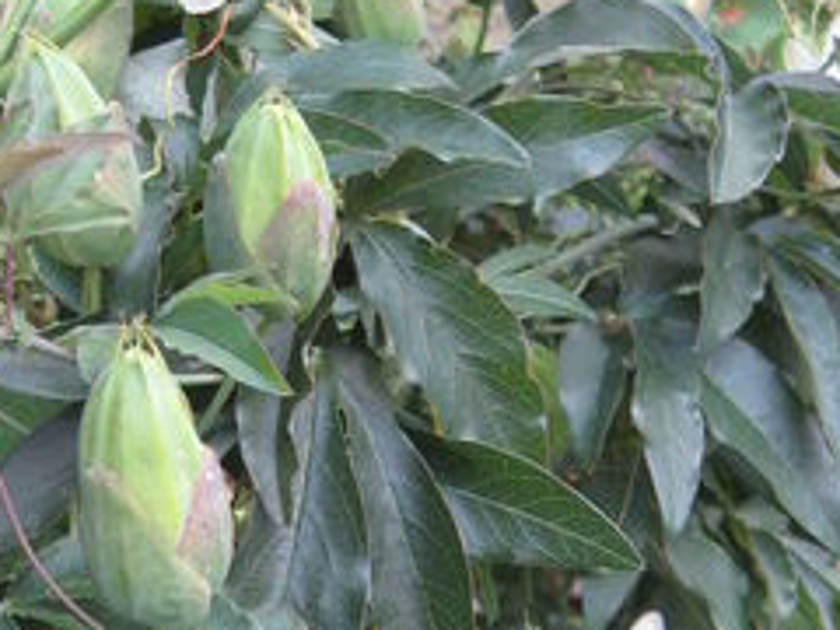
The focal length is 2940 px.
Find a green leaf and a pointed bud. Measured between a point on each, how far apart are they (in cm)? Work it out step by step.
Green leaf: at (414, 565), depth ≈ 49.6 cm
Pointed bud: at (148, 495), depth ≈ 43.1 cm
Gap across the image ≈ 4.3 cm
Depth gap = 49.6 − 43.1 = 6.5 cm
Total distance = √(gap across the image² + depth gap²) = √(4.3² + 6.5²) = 7.8 cm
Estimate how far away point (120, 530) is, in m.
0.433
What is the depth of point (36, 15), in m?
0.492
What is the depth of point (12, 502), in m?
0.475
